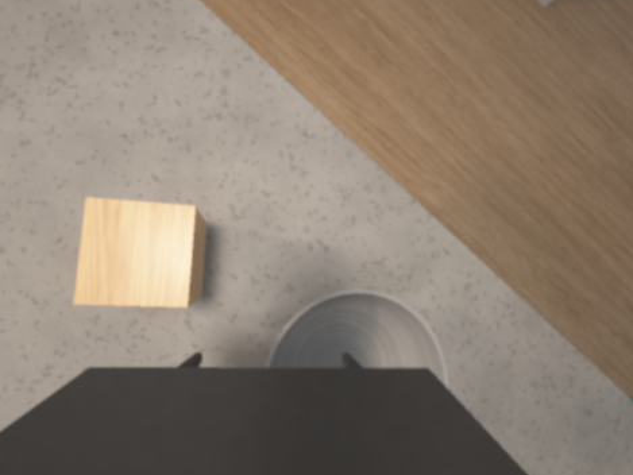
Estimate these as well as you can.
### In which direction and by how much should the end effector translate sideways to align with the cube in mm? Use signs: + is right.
-77

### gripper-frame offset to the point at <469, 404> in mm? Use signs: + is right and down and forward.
[+167, +92, +102]

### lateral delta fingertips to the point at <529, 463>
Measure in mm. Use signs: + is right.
+224

